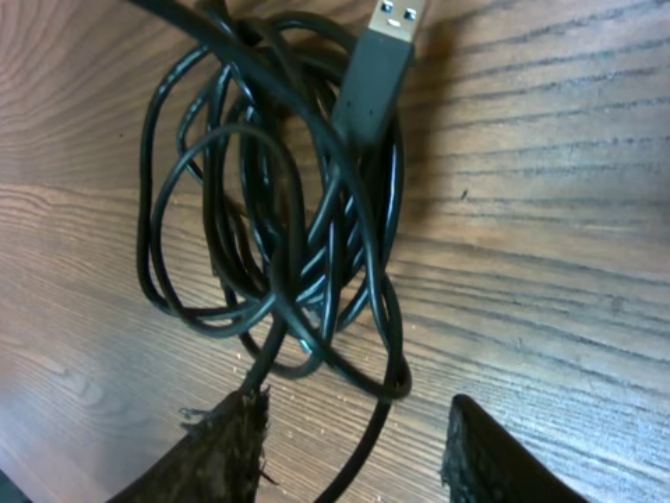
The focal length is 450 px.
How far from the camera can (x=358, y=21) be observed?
0.152 m

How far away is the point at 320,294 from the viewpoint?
0.130m

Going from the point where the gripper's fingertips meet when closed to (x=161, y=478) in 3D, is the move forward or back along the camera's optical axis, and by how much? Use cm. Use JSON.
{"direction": "back", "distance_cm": 3.5}

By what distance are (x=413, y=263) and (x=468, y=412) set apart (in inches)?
3.39

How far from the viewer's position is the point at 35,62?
0.300 m

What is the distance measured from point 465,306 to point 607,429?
5.7 cm

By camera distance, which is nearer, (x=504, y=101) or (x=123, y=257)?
(x=504, y=101)

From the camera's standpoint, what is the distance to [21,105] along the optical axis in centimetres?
33.0

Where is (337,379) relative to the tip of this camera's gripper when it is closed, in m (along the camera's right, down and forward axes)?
(-0.004, 0.023, 0.108)

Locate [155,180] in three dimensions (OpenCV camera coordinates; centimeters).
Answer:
(-9.6, -3.8, 24.7)

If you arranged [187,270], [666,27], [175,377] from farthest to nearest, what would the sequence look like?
[175,377]
[187,270]
[666,27]

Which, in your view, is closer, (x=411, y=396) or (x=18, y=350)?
(x=411, y=396)

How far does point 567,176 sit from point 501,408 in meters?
0.083

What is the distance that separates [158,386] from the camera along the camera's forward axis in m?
0.310

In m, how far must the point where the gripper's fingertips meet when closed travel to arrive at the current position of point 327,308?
0.038

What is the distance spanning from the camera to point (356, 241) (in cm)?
13.0

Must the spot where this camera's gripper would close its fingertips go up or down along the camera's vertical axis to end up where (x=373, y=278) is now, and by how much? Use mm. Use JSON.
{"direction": "up", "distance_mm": 27}

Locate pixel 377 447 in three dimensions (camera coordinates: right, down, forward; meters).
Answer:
(0.019, 0.086, 0.198)

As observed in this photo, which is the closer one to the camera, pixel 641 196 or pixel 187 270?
pixel 641 196

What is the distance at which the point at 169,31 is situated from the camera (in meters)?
0.212

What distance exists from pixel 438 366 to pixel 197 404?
0.585ft

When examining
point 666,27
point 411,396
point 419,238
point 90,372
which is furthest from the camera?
point 90,372

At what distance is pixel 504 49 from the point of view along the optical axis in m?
0.126

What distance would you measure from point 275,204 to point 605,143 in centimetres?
10.4

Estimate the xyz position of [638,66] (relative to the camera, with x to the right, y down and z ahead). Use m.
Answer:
(0.075, -0.046, 0.107)

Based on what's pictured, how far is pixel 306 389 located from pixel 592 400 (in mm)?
125

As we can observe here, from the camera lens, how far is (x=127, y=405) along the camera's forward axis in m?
0.349
